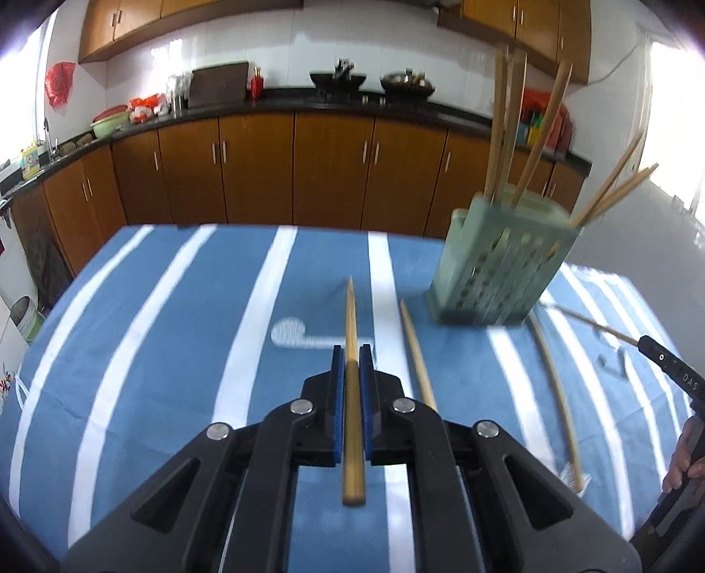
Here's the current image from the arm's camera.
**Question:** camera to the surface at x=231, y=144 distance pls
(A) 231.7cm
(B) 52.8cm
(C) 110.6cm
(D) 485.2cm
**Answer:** C

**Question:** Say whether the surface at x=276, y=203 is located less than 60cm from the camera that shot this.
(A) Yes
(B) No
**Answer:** B

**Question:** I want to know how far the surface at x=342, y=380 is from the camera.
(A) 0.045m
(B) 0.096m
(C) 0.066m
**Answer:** B

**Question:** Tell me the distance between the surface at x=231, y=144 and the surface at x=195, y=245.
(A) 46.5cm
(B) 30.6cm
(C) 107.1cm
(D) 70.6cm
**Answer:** C

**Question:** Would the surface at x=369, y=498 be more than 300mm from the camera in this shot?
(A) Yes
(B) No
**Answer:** B

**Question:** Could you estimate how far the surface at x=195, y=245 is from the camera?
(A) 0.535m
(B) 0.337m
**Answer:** B

